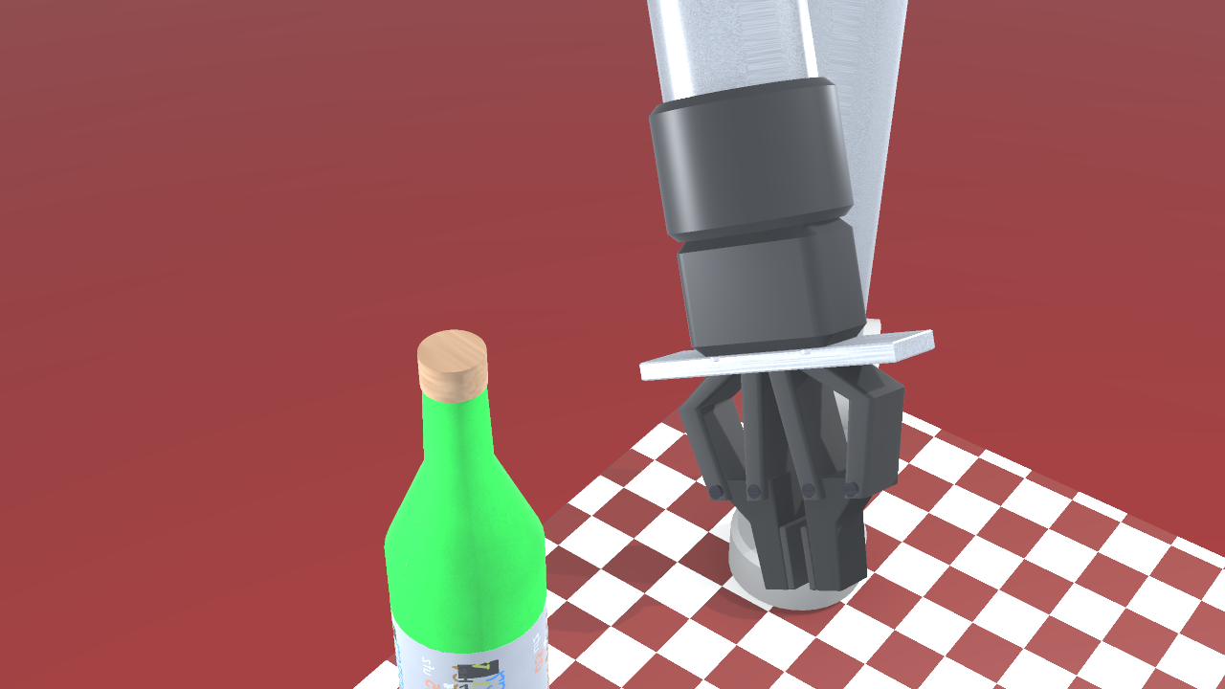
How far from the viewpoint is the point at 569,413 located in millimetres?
2442

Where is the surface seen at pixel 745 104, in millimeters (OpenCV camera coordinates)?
(39, -70, 498)

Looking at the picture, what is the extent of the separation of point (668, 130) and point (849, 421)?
10.3cm

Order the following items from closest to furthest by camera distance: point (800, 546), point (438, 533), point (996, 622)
point (800, 546) → point (438, 533) → point (996, 622)

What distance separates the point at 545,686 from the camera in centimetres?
85.4

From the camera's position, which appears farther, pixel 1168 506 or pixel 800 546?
pixel 1168 506

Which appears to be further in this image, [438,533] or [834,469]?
[438,533]

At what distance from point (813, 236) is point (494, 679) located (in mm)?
382

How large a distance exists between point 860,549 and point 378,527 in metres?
1.776

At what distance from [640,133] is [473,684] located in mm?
2312

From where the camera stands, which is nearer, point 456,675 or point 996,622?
point 456,675

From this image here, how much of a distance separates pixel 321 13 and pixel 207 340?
3.511 ft

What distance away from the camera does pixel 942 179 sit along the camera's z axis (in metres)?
2.940

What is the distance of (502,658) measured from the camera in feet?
2.652

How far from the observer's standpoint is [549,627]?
101.4 centimetres

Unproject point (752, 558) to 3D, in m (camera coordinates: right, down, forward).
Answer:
(0.084, 0.127, 1.014)

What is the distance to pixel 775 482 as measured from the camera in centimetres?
53.5

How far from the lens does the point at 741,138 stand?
0.499 m

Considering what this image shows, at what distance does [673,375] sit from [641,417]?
6.209 feet

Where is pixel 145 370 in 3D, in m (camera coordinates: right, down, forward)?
(-0.689, 0.039, 2.515)

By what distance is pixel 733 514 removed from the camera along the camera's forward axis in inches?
41.18

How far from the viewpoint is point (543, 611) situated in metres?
0.822

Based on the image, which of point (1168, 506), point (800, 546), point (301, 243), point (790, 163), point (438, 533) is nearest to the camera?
point (790, 163)
